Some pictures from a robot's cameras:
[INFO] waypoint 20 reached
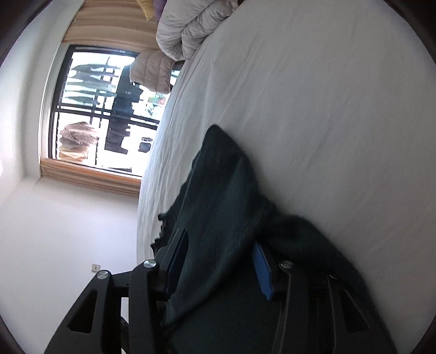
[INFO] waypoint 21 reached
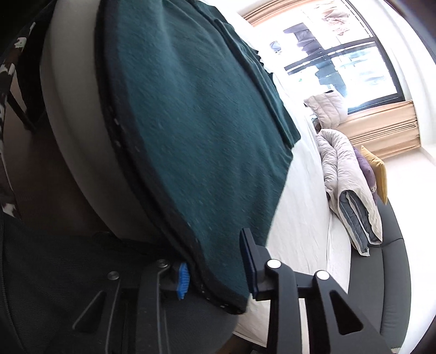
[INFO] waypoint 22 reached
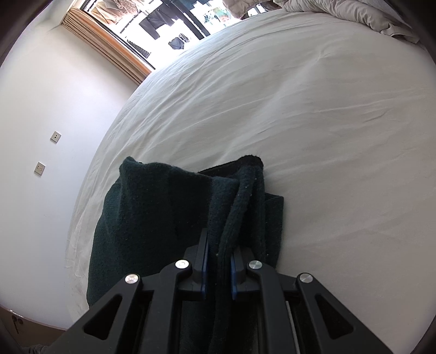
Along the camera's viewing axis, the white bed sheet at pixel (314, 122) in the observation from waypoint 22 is 13.9cm out.
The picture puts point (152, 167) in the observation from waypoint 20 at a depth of 82.6cm.
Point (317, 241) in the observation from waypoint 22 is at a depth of 10.1cm.
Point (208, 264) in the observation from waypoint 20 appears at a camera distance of 14.8cm.
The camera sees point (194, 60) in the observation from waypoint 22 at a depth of 48.9cm.
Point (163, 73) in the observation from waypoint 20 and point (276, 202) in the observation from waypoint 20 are 205.4cm apart.
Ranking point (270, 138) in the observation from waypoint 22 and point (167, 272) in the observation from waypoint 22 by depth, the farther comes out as point (270, 138) in the observation from waypoint 22.
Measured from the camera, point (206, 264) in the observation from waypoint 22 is 7.7cm away.
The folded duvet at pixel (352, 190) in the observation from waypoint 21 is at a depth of 75.6cm.
